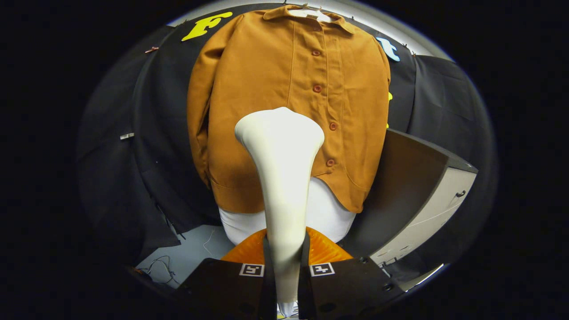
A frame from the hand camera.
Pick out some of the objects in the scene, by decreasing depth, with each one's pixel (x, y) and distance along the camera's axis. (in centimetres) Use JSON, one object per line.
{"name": "white mannequin torso", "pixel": [325, 214], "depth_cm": 31.3}
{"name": "brown button-up shirt", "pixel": [335, 74], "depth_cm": 21.0}

